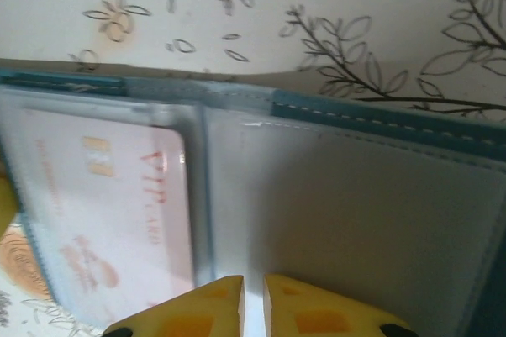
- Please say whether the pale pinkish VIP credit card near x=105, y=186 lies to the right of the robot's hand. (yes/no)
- No.
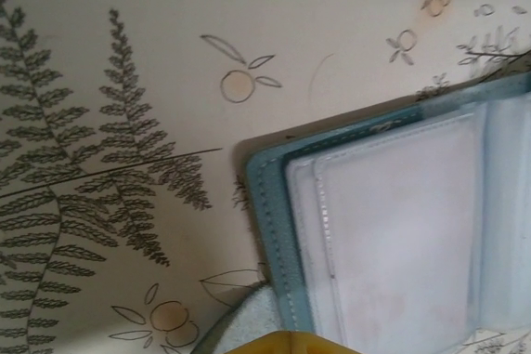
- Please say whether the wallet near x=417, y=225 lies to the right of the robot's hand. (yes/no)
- Yes.
